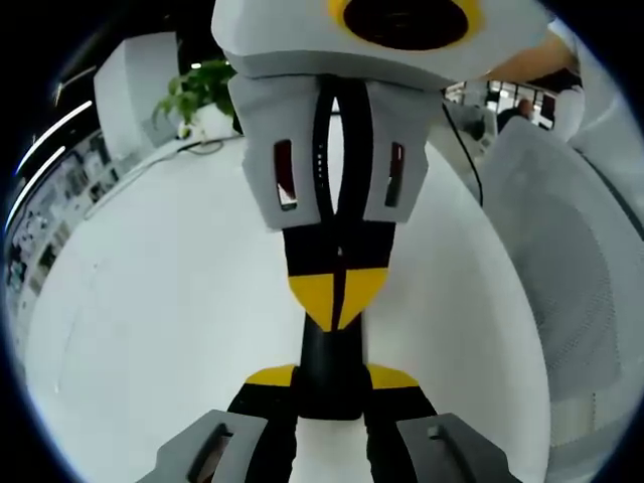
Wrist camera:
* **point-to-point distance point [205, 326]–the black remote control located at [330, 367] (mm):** 105
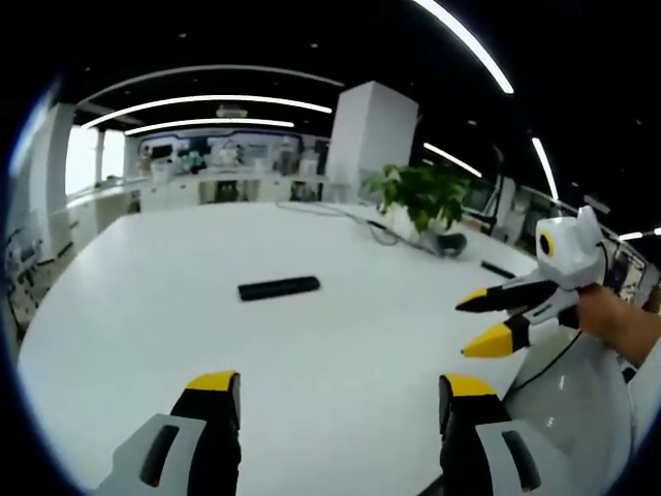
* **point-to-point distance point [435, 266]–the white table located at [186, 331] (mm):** 639
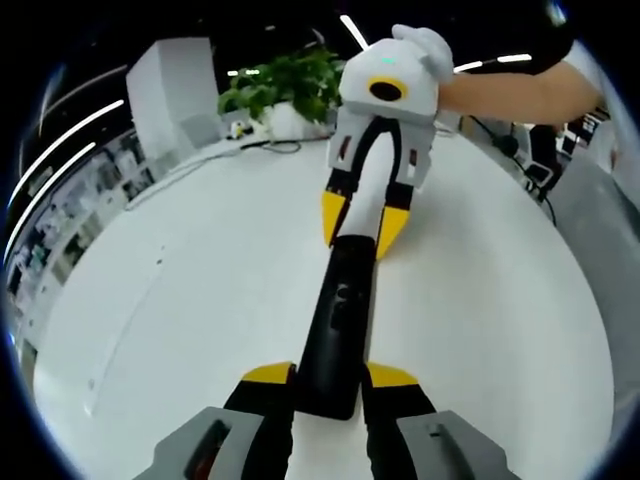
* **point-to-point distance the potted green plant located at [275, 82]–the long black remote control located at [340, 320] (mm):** 564
